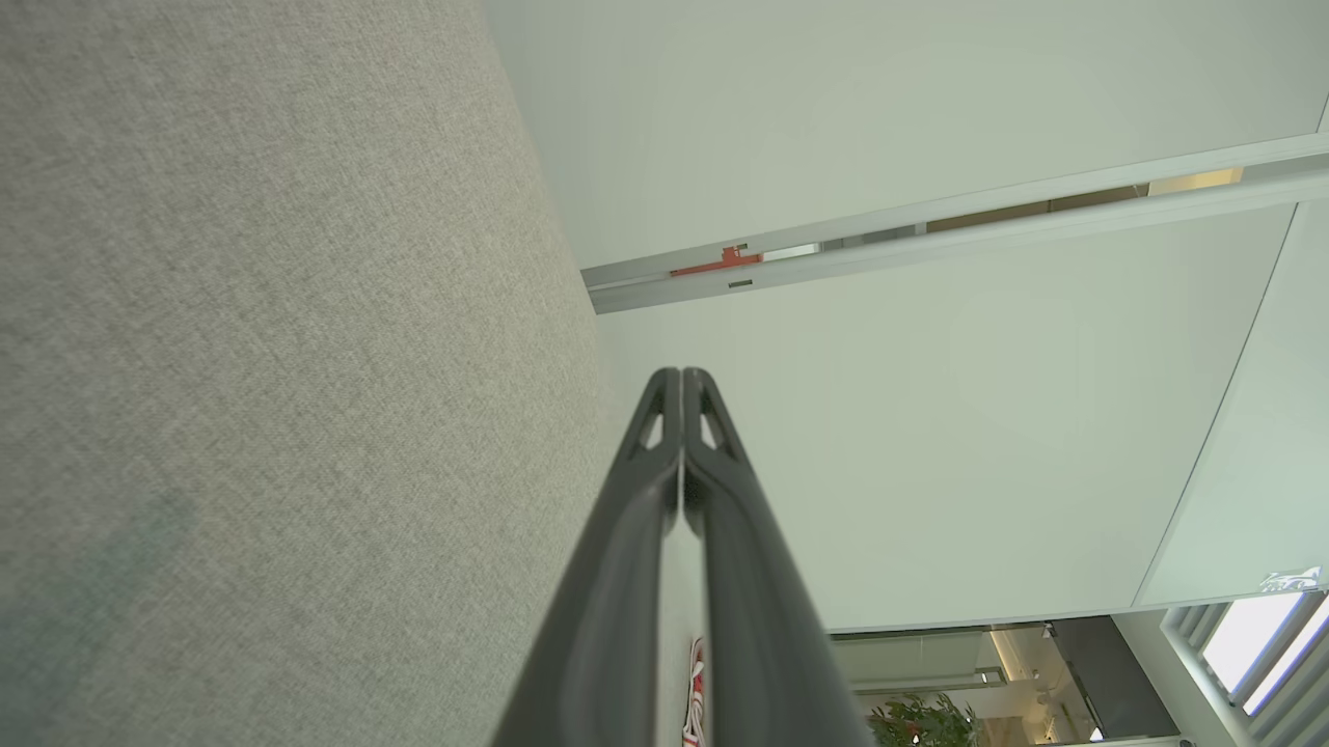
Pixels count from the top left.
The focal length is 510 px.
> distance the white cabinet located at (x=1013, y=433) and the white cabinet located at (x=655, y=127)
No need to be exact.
About 0.78 m.
